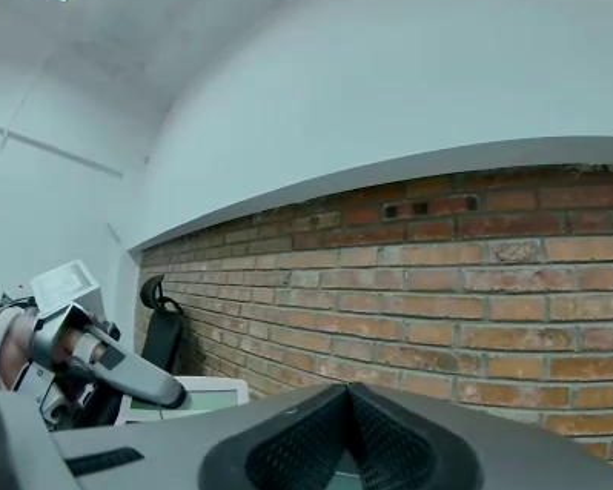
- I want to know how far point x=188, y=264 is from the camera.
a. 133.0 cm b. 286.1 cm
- a
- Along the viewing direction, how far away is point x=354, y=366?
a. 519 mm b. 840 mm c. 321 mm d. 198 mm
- a
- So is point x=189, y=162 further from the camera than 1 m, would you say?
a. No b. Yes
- b
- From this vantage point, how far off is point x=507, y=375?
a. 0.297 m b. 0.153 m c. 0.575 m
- a
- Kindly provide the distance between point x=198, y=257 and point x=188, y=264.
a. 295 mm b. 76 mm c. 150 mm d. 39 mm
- c
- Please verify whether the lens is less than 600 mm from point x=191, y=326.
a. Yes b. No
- b
